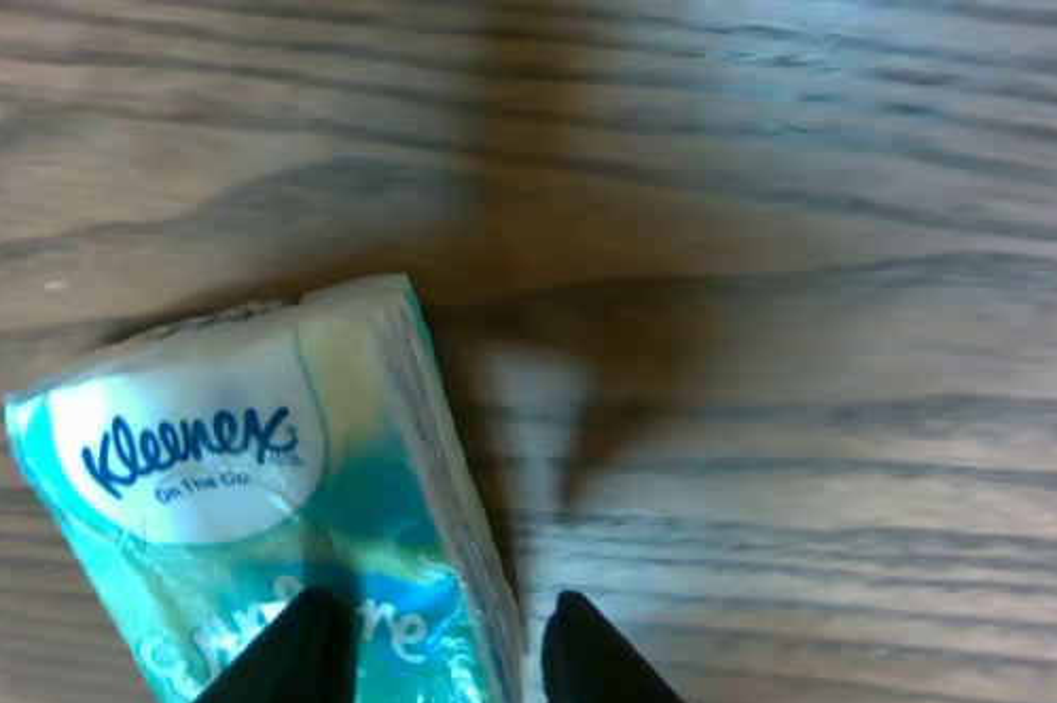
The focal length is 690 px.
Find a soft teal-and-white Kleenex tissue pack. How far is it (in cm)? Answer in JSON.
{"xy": [238, 452], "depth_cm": 8.4}
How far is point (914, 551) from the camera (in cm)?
9.9
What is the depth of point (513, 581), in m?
0.113
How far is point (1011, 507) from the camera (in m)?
0.094
